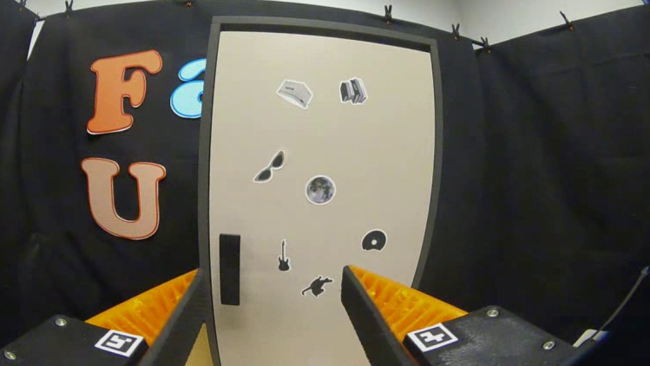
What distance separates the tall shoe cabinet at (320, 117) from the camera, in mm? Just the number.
377
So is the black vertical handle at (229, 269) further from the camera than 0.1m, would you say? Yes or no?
yes
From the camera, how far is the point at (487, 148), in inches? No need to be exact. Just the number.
45
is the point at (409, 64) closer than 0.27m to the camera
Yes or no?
no
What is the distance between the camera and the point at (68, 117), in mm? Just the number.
627
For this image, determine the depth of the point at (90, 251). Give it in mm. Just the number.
703
